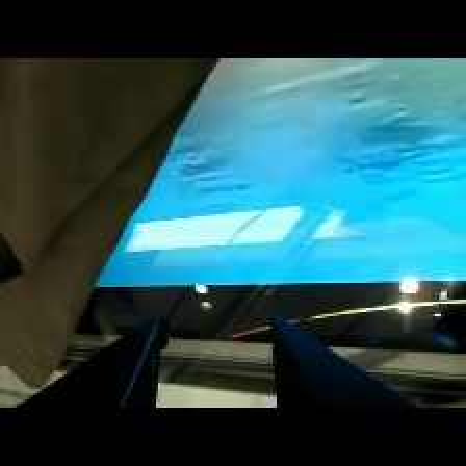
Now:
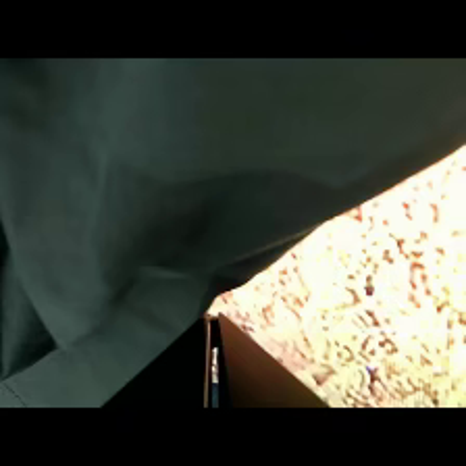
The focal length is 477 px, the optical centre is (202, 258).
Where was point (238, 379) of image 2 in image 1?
on the gripper
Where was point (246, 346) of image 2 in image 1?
on the gripper
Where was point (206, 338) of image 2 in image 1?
on the gripper
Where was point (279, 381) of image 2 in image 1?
on the gripper
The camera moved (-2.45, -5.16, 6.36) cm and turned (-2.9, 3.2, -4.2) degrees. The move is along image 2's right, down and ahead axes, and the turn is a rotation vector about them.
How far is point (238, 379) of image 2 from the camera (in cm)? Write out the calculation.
In image 1: it moves with the camera, so can't triangulate
Depth by eye ≈ 11.5 cm
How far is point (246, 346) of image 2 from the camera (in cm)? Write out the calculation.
In image 1: it moves with the camera, so can't triangulate
Depth by eye ≈ 13.5 cm
